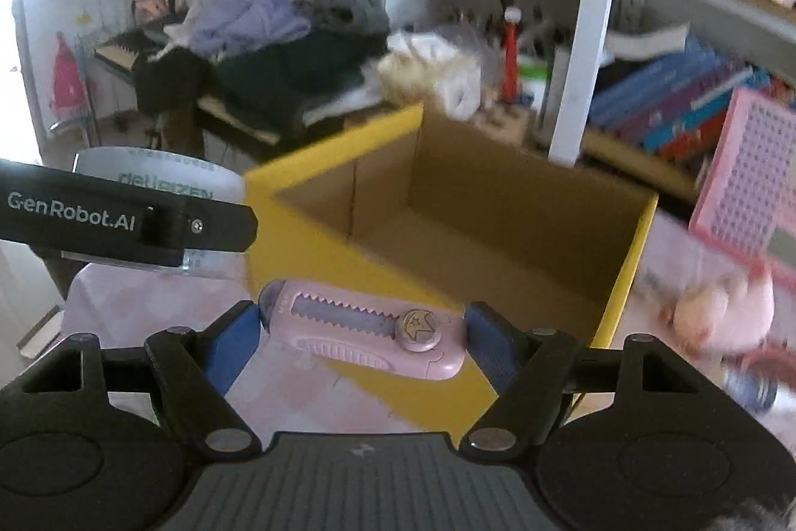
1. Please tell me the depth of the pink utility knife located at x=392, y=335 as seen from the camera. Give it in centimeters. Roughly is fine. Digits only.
12
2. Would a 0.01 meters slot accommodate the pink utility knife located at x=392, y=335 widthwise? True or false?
False
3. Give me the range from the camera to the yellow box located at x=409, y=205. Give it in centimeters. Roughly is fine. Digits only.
48
